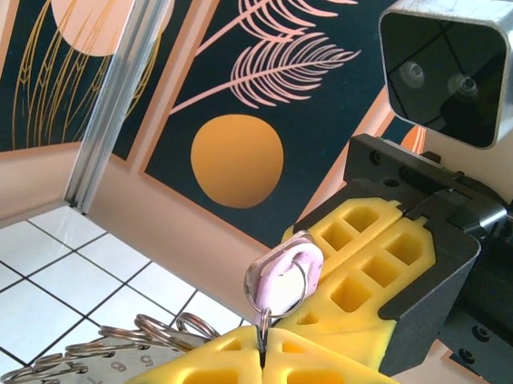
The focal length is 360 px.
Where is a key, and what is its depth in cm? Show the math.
Location: (279, 278)
Endpoints: (250, 303), (322, 252)
Size in the image = √((322 - 250)² + (303 - 252)²) = 88 px
Actual size ≈ 2.6 cm
Depth = focal length × actual size / size in the image = 360 × 2.6 / 88 = 10.6 cm
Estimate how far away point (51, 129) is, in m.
0.581
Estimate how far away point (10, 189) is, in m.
0.572
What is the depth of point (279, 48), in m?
0.600
